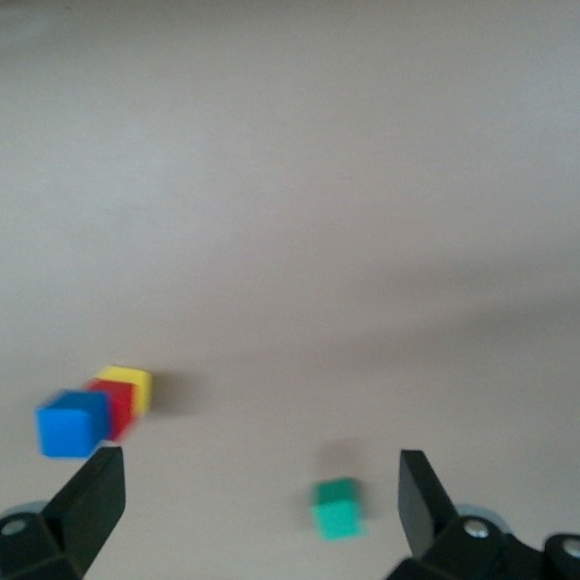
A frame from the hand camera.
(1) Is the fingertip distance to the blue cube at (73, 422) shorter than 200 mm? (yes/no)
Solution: no
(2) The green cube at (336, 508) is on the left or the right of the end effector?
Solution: right
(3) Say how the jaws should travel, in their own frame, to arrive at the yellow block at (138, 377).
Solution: 177 mm left, 88 mm down, 389 mm forward
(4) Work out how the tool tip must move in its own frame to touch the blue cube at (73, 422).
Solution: 196 mm left, 93 mm down, 263 mm forward
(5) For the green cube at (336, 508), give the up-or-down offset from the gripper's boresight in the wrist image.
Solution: 238 mm down
